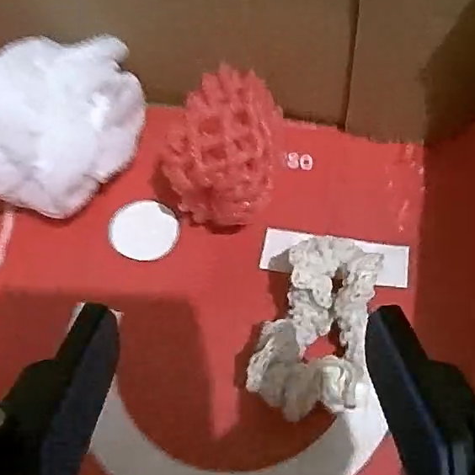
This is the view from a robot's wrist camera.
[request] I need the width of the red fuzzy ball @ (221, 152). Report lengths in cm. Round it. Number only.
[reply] 4
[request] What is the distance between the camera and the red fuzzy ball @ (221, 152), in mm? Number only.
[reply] 193
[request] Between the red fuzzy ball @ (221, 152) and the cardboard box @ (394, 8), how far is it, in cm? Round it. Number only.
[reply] 9
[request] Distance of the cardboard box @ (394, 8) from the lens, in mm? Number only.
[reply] 201
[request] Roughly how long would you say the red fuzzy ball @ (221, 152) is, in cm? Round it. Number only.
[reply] 7
